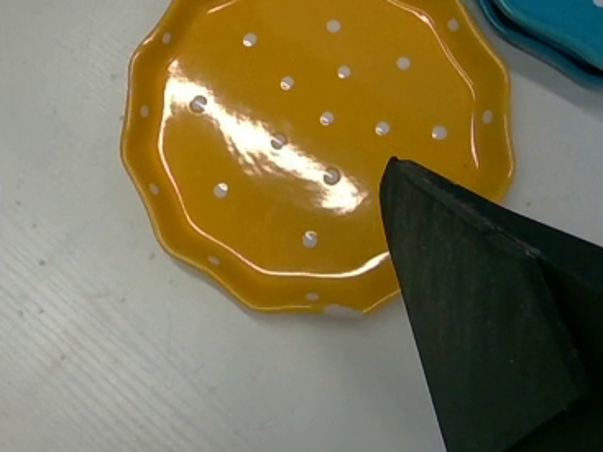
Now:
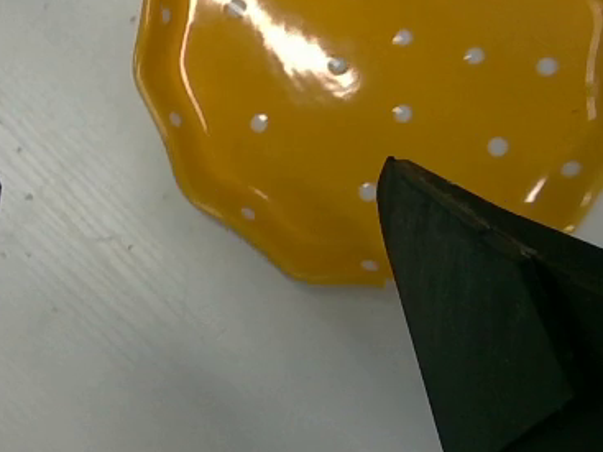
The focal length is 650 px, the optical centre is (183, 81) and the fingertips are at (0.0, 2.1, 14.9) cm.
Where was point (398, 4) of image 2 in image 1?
[321, 92]
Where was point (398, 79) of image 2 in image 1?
[325, 150]
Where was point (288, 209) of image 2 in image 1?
[245, 255]
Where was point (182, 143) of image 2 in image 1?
[160, 208]
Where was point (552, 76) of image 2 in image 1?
[444, 139]
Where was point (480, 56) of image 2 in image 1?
[387, 128]
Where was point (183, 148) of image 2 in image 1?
[161, 212]
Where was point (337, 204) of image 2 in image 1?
[284, 248]
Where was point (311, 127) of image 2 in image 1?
[261, 190]
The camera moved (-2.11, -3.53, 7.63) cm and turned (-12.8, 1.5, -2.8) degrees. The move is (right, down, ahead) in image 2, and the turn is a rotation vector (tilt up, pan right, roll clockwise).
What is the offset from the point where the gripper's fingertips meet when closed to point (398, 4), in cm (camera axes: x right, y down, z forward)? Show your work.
In image 1: (321, 92)
Lens distortion: small
With the camera's turn undone = (321, 92) rotated by (12.8, -1.5, 2.8) degrees = (309, -48)
Disparity in x = 309 − 398 = -89 px
Pixels from centre = 309 − 183 = 126 px
Depth = (focal length × move right − pixels from centre × move ahead) ÷ disparity = (650 × (-2.11) − 126 × 7.63) ÷ (-89) = (-1371.5 − 961.38) ÷ (-89) = -2332.88 ÷ (-89) = 26.2 cm
Right of the camera = (x − centre x) × depth ÷ focal length = (398 − 183) × 26.2 ÷ 650 = 8.7 cm
Down from the camera = (y − centre y) × depth ÷ focal length = (4 − 81) × 26.2 ÷ 650 = -3.1 cm
Offset = (right, down, depth) − fingertips = (8.7, -3.1, 26.2) − (0.0, 2.1, 14.9) = (8.7, -5.2, 11.3) cm
Would the fingertips close on that exact spot? no
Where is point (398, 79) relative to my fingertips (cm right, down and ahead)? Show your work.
In image 1: (325, 150)
Lens distortion: small
With the camera's turn undone = (325, 150) rotated by (12.8, -1.5, 2.8) degrees = (307, 11)
Disparity in x = 307 − 398 = -91 px
Pixels from centre = 307 − 183 = 124 px
Depth = (focal length × move right − pixels from centre × move ahead) ÷ disparity = (650 × (-2.11) − 124 × 7.63) ÷ (-91) = (-1371.5 − 946.12) ÷ (-91) = -2317.62 ÷ (-91) = 25.5 cm
Right of the camera = (x − centre x) × depth ÷ focal length = (398 − 183) × 25.5 ÷ 650 = 8.4 cm
Down from the camera = (y − centre y) × depth ÷ focal length = (79 − 81) × 25.5 ÷ 650 = -0.1 cm
Offset = (right, down, depth) − fingertips = (8.4, -0.1, 25.5) − (0.0, 2.1, 14.9) = (8.4, -2.2, 10.6) cm
Would the fingertips close on that exact spot? no
